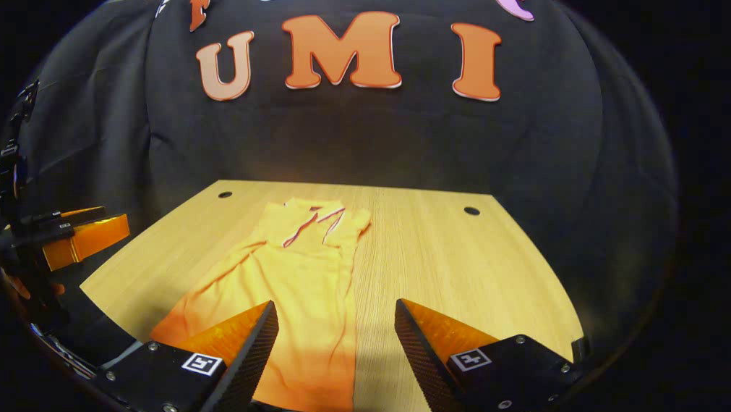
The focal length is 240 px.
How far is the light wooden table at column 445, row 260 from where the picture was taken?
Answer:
around 0.448 metres
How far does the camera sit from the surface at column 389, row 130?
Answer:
around 0.686 metres
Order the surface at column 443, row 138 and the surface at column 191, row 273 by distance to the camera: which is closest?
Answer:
the surface at column 191, row 273
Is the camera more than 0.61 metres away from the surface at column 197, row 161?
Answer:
yes
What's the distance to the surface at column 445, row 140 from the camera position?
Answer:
around 0.684 metres
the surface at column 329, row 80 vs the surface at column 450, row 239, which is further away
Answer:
the surface at column 329, row 80
